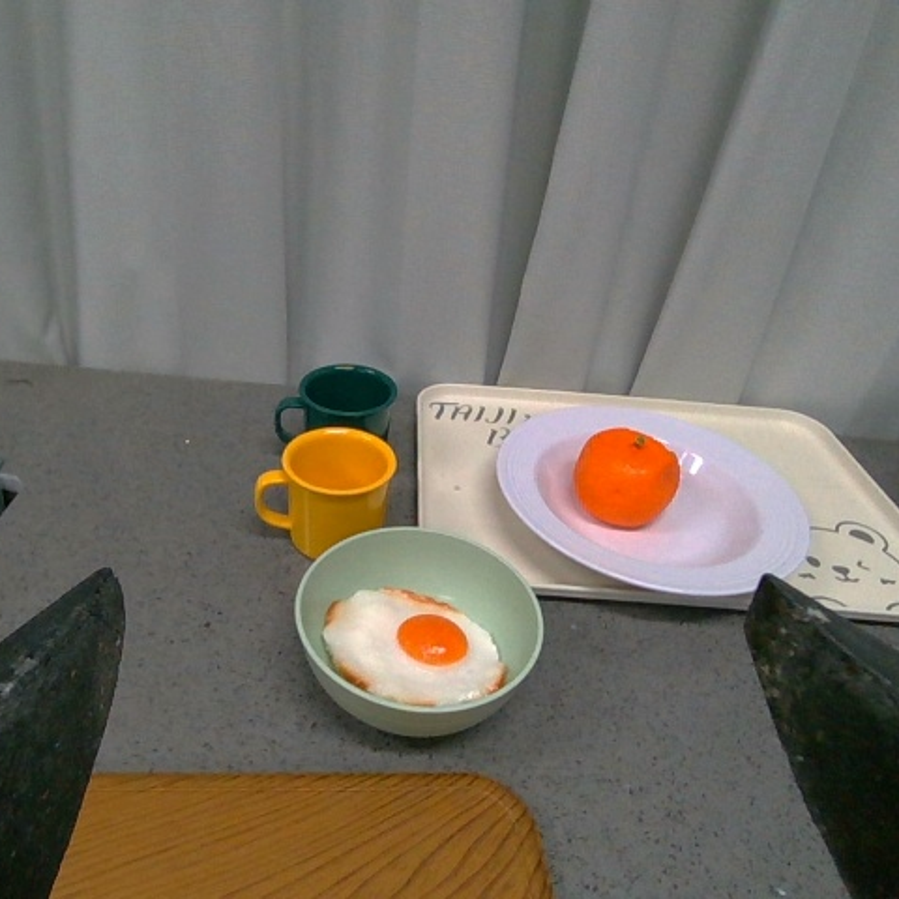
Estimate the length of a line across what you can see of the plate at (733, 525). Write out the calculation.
Actual size ≈ 22.8 cm
Edges: (501, 450), (807, 552)
Apparent size = sqrt((807 - 501)^2 + (552 - 450)^2) = 323 px
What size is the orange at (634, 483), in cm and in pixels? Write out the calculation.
Actual size ≈ 7.3 cm
Edges: (578, 455), (671, 501)
Apparent size = sqrt((671 - 578)^2 + (501 - 455)^2) = 104 px
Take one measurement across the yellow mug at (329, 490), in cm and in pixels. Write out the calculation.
Actual size ≈ 9.2 cm
Edges: (291, 534), (378, 436)
Apparent size = sqrt((378 - 291)^2 + (534 - 436)^2) = 131 px
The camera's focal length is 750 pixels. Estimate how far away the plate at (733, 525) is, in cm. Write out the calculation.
Depth = focal length * actual size / apparent size = 750 * 22.8 / 323 = 52.9 cm
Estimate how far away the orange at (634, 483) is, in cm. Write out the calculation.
Depth = focal length * actual size / apparent size = 750 * 7.3 / 104 = 52.6 cm
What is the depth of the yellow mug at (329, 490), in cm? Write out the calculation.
Depth = focal length * actual size / apparent size = 750 * 9.2 / 131 = 52.7 cm
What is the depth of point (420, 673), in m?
0.41
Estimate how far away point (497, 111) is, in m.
0.58
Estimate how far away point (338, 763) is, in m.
0.39
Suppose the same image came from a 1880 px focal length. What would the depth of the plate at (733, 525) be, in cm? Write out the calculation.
Depth = focal length * actual size / apparent size = 1880 * 22.8 / 323 = 132.7 cm
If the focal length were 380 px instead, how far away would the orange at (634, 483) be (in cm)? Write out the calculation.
Depth = focal length * actual size / apparent size = 380 * 7.3 / 104 = 26.7 cm
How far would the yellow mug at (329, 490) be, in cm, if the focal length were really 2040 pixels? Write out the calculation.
Depth = focal length * actual size / apparent size = 2040 * 9.2 / 131 = 143.3 cm
